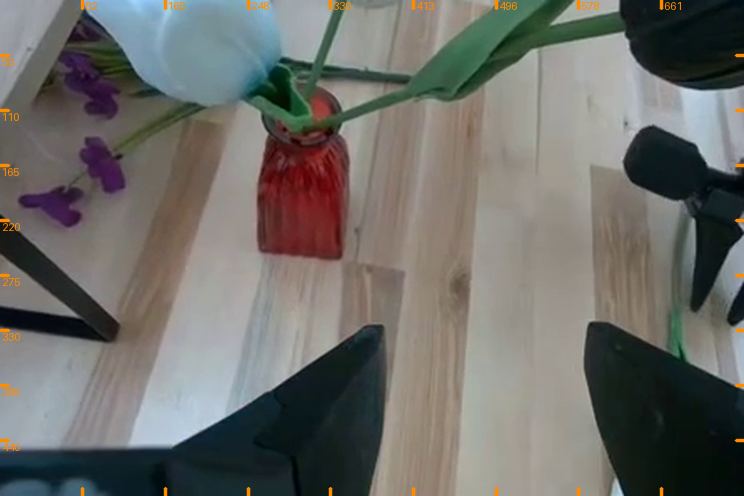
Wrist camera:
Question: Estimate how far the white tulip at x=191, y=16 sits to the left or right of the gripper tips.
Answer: 6.1 centimetres left.

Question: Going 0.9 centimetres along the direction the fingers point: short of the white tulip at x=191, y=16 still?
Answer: Yes.

